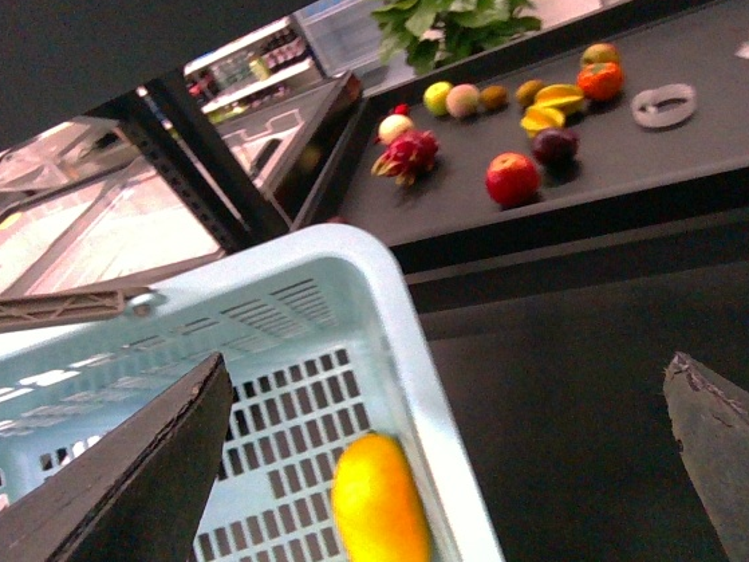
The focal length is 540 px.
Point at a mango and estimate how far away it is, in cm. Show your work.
Pixel: (379, 502)
Endpoints: (333, 514), (419, 491)
Apparent span = sqrt((419 - 333)^2 + (514 - 491)^2) = 89 px
Physical span: about 6.4 cm
Depth = focal length * physical span / apparent span = 540 * 6.4 / 89 = 38.8 cm
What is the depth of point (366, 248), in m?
0.269
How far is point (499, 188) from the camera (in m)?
0.932
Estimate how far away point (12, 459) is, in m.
0.437
